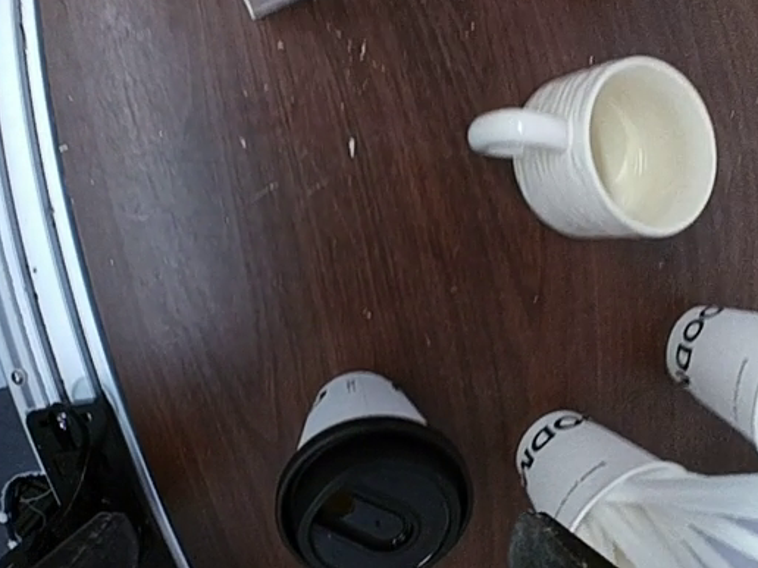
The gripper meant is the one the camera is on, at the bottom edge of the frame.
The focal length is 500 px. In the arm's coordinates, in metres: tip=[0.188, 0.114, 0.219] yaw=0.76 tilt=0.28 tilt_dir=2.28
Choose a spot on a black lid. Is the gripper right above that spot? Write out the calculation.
Black lid: at (373, 502)
Spot straight below the gripper: (315, 329)
Offset right in the image ≈ 0.022 m
Offset up in the image ≈ -0.048 m
Image right, in the arm's axes = (cos(yaw), sin(yaw)) = (cos(0.76), sin(0.76)) = (0.725, 0.689)
Image up, in the arm's axes = (-sin(yaw), cos(yaw)) = (-0.689, 0.725)
Move = offset right × image right + offset up × image up = 0.022 × (0.725, 0.689) + (-0.048) × (-0.689, 0.725) = (0.049, -0.020) m
Target = tip + move = (0.188, 0.114) + (0.049, -0.020) = (0.237, 0.094) m
Distance to move = √(0.049² + (-0.020)²) = 0.053 m
Lined up (within 0.02 m)? 0.053 ≥ 0.02, so no
